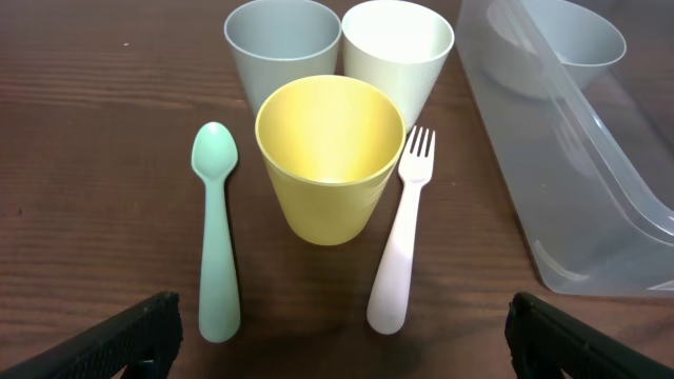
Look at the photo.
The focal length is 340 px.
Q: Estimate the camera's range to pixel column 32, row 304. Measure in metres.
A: Depth: 0.192 m.
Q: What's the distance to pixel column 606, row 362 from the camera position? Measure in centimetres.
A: Maybe 6.1 cm.
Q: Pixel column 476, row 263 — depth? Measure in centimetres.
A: The depth is 22.2 cm.
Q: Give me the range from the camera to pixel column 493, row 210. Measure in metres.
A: Its depth is about 0.248 m.
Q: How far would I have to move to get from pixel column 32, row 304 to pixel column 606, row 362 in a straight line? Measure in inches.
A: About 10.2 in.
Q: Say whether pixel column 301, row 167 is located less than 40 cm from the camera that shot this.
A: Yep
